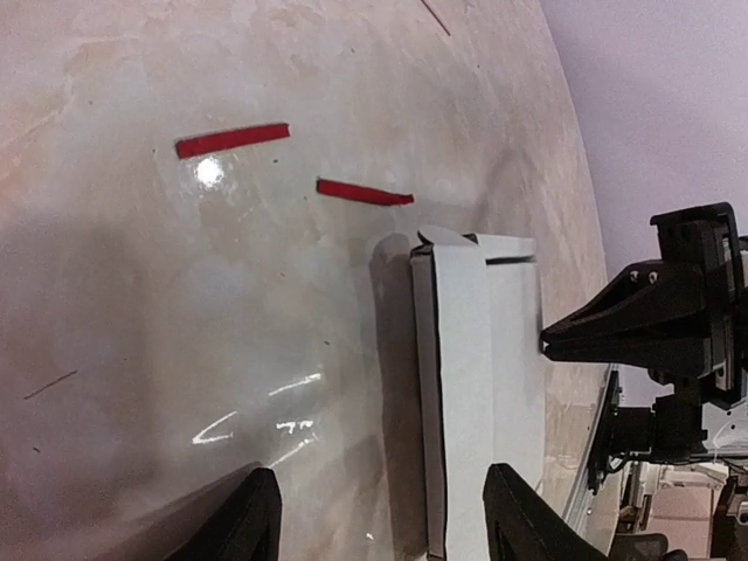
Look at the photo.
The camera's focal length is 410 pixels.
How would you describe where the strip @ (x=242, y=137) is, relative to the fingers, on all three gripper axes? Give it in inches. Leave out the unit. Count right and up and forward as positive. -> [-1.4, 3.0, 1.7]
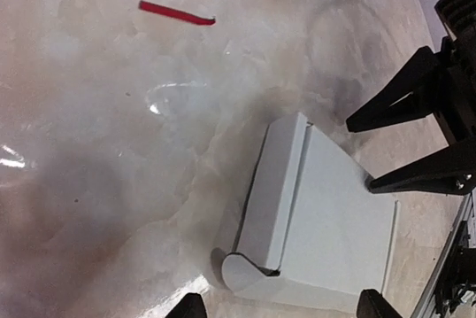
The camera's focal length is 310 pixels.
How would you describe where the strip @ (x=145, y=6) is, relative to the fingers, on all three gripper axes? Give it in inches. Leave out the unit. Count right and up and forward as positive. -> [-2.5, 3.6, 3.3]
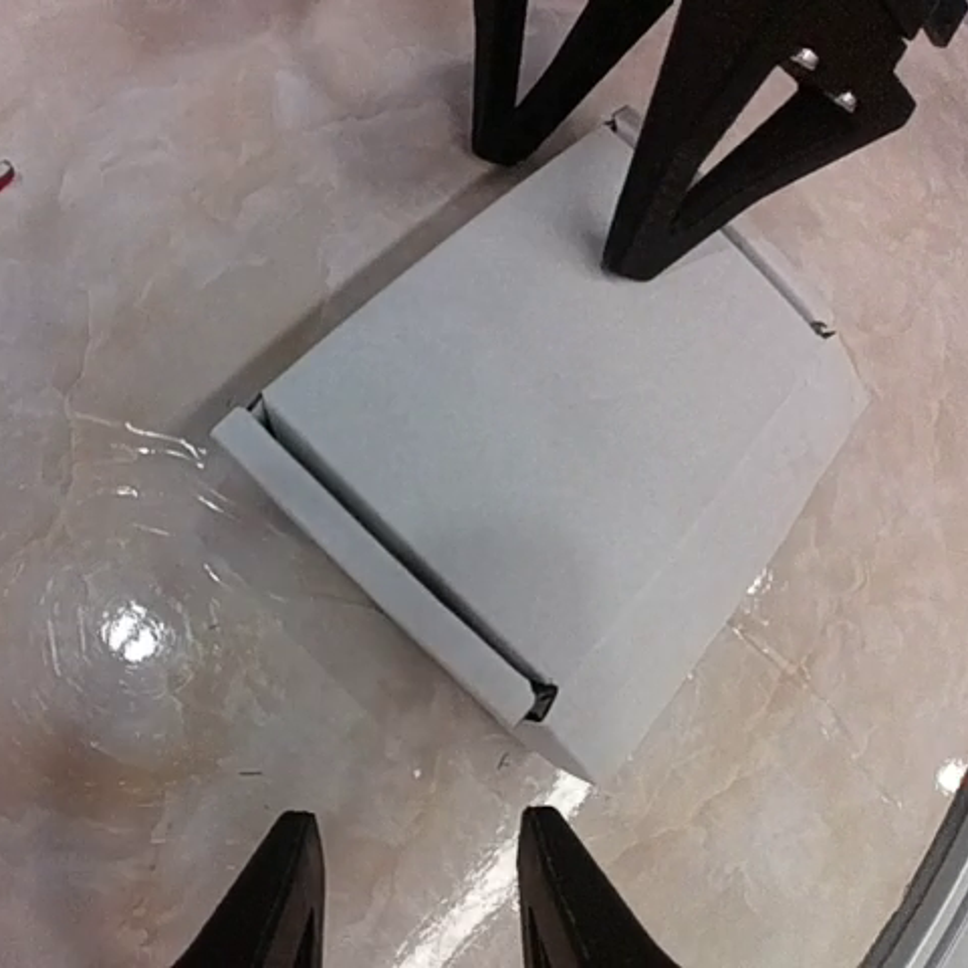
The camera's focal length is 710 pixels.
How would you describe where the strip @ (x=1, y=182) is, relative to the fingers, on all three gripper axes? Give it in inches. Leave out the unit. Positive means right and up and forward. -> [-4.4, 3.6, 4.7]
